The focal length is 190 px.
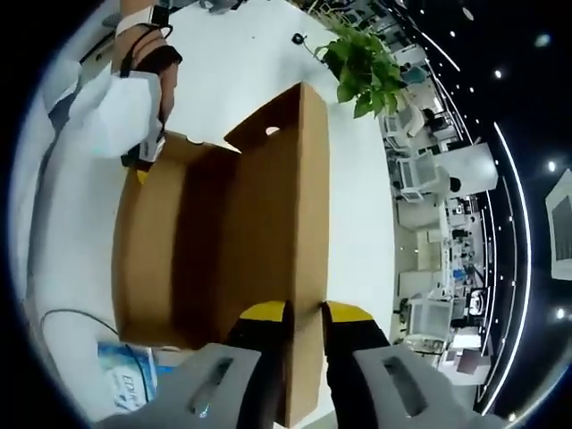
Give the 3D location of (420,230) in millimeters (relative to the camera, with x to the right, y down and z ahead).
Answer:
(2276, 227, 2994)

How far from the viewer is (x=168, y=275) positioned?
0.238m

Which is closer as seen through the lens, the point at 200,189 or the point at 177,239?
the point at 177,239

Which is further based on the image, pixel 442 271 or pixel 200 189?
pixel 442 271

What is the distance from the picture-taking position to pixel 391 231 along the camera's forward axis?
0.796 m

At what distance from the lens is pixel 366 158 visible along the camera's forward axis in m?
0.741

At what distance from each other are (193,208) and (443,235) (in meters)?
3.236

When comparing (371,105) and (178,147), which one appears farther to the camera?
(371,105)

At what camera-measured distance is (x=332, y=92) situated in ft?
2.217

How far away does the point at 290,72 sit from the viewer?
0.524 m

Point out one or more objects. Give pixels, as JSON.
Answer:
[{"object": "lid", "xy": [290, 232]}]

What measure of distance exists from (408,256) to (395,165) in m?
1.682

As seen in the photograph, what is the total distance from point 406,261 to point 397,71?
126.39 inches

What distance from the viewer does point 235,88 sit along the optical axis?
14.80 inches

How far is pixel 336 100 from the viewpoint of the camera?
2.222 feet

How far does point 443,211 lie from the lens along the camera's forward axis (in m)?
2.562

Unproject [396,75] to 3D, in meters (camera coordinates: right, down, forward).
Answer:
(0.300, -0.436, 0.395)

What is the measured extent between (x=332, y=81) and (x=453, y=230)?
538.6 cm
